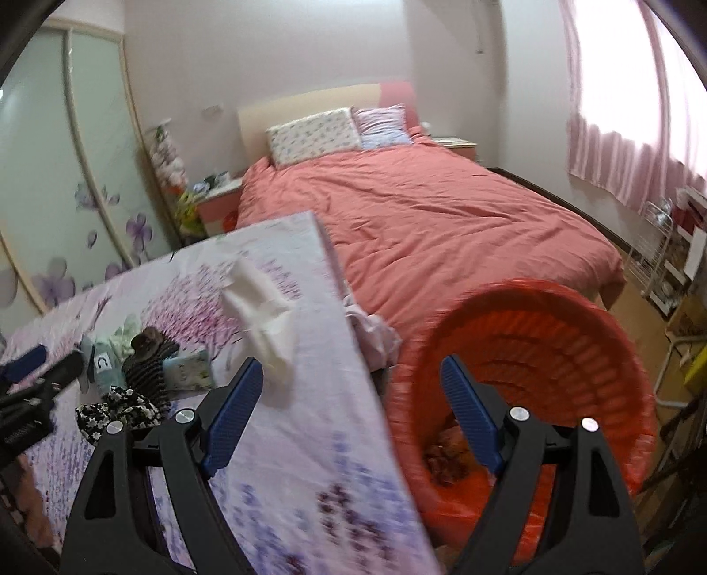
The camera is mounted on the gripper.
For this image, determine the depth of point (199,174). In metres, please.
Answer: 1.887
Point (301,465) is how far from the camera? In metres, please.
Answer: 0.151
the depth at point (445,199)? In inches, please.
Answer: 41.6
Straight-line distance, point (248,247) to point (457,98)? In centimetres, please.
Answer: 270.3
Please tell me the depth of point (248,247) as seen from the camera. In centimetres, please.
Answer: 39.2
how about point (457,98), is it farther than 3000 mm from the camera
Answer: No.
